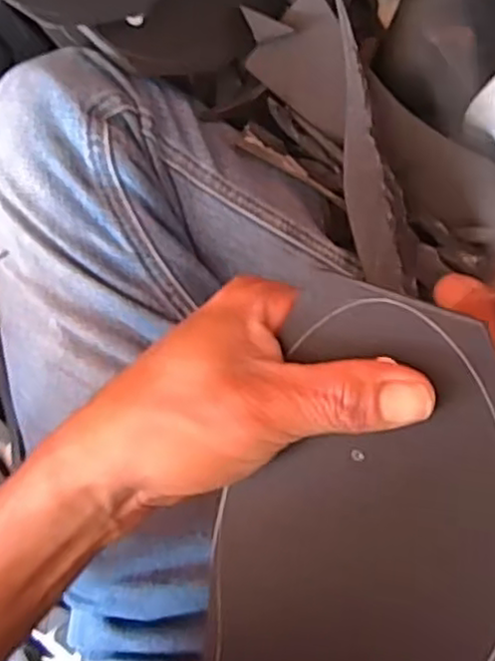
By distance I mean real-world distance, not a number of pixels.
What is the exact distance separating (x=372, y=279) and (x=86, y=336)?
0.541ft

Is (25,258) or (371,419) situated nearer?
(371,419)

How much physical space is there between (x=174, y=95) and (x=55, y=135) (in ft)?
0.26

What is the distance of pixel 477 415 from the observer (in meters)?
0.23

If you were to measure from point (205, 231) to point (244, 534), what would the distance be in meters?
0.18

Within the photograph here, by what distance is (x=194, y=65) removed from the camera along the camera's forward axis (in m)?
0.39

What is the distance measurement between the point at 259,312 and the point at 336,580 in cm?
9.4

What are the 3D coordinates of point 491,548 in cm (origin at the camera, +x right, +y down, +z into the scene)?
(7.9, 6.9, 22.9)

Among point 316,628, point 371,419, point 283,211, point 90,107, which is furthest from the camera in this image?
point 283,211

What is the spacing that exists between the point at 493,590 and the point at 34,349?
10.35 inches

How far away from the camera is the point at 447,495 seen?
0.765 ft

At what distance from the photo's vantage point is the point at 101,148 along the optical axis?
1.133ft

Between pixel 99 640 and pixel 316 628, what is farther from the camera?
pixel 99 640

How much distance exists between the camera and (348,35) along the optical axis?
1.232ft

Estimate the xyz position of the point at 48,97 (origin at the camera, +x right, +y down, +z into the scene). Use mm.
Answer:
(-101, -120, 347)

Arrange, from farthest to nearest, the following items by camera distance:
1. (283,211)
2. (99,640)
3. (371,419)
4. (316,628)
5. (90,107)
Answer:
(99,640)
(283,211)
(90,107)
(316,628)
(371,419)

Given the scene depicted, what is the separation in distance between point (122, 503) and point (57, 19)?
232 millimetres

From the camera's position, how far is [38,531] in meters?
0.26

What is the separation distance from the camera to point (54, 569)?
277 millimetres

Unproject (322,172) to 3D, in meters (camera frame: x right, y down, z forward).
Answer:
(0.046, -0.098, 0.412)

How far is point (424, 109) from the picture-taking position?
16.22 inches

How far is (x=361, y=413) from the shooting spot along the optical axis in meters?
0.22

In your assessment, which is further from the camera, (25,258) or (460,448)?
(25,258)
